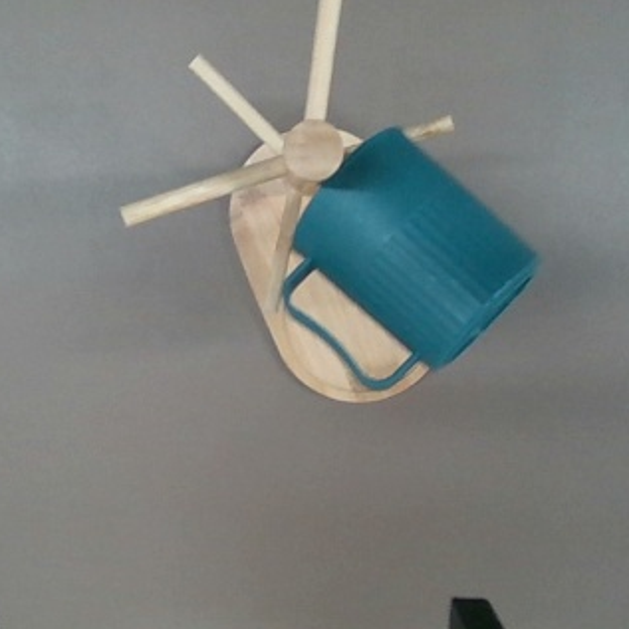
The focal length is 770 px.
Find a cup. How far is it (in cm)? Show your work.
Pixel: (393, 231)
Opposite edges: (315, 195), (473, 341)
Size in pixels = sqrt((473 - 315)^2 + (341 - 195)^2) = 215 px
Real size: about 9.8 cm
Distance from the camera = focal length * real size / size in pixels = 770 * 9.8 / 215 = 35.1 cm
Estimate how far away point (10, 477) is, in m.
0.634
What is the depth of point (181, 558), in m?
0.647
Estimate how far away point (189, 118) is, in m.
0.582
